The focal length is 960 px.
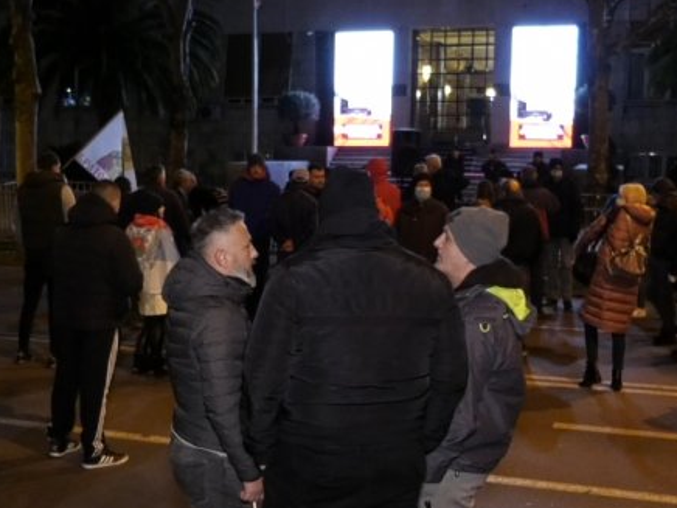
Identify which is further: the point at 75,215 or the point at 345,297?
the point at 75,215

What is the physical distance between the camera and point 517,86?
98.5 feet

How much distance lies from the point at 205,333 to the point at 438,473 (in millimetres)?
993

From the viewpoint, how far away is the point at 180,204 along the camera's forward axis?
10.0 metres

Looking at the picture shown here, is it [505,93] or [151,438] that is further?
[505,93]

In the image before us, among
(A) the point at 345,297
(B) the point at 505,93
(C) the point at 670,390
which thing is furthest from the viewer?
(B) the point at 505,93

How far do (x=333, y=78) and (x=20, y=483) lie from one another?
88.8ft

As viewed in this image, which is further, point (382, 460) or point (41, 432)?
point (41, 432)

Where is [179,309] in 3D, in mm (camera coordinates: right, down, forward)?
(-625, 220, 3782)

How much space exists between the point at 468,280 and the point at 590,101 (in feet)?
57.6

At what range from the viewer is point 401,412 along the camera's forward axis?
3044 millimetres

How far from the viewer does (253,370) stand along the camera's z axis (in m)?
2.98

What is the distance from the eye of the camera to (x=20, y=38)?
19000 mm

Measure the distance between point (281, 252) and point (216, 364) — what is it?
671 cm

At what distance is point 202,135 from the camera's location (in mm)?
33484

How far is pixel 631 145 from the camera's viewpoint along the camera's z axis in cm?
2930

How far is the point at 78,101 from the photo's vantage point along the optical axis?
3269 cm

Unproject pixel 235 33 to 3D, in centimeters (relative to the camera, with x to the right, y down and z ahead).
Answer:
(-354, -756, 3320)

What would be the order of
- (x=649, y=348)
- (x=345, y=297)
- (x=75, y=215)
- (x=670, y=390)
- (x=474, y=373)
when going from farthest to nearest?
1. (x=649, y=348)
2. (x=670, y=390)
3. (x=75, y=215)
4. (x=474, y=373)
5. (x=345, y=297)

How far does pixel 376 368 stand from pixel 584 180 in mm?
20315

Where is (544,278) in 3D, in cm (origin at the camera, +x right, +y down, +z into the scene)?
(266, 32, 1246)

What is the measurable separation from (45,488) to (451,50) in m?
28.0

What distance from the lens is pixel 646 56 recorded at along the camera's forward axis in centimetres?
2804
